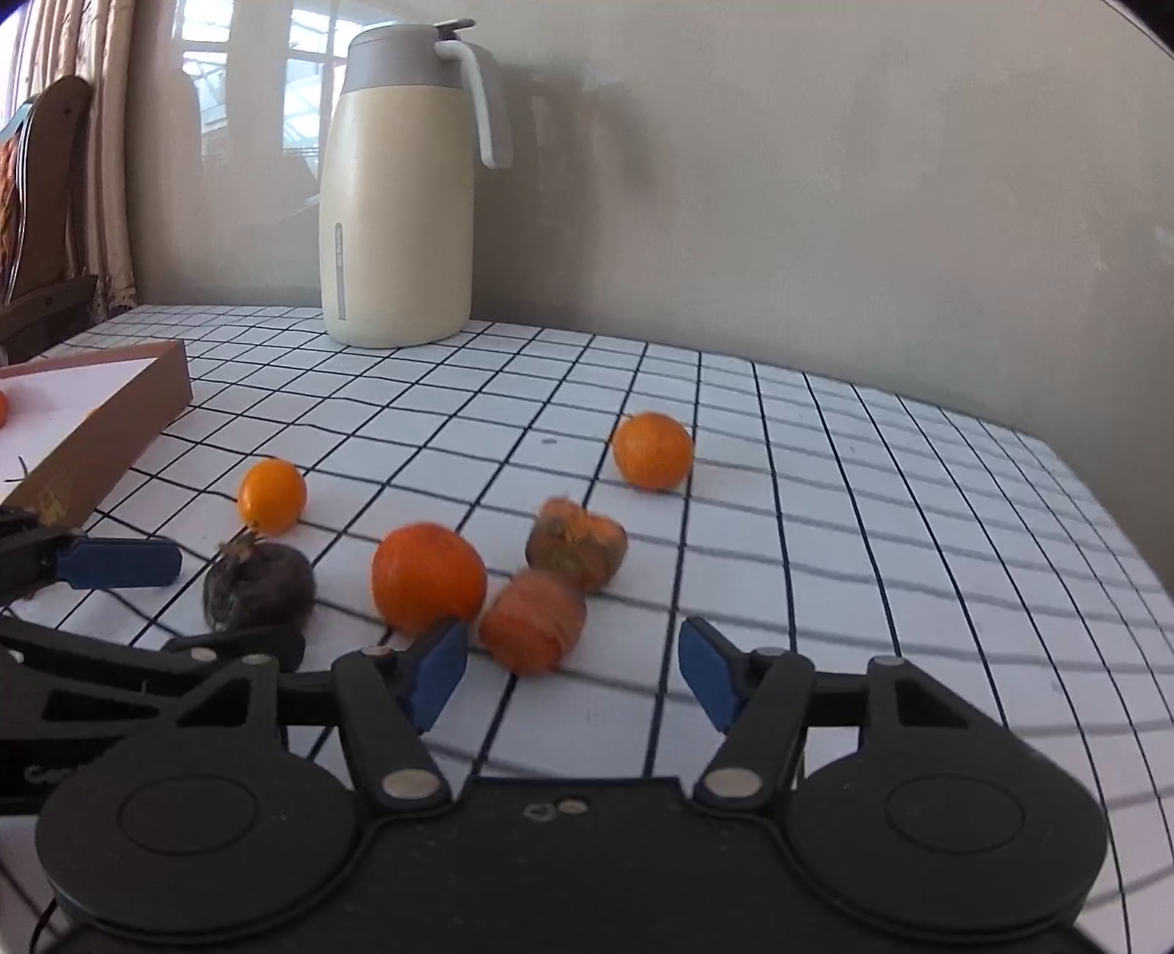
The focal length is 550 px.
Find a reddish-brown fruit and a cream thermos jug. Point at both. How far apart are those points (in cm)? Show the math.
Reddish-brown fruit: pixel (536, 621), depth ≈ 16.2 cm
Cream thermos jug: pixel (397, 166), depth ≈ 34.5 cm
Gap in the image plane ≈ 31.2 cm
Depth gap = 34.5 - 16.2 = 18.3 cm
Distance = √(gap in the image plane² + depth gap²) = √(31.2² + 18.3²) = 36.2 cm
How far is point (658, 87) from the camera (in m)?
0.38
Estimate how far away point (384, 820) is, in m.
0.05
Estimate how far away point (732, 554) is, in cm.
23.7
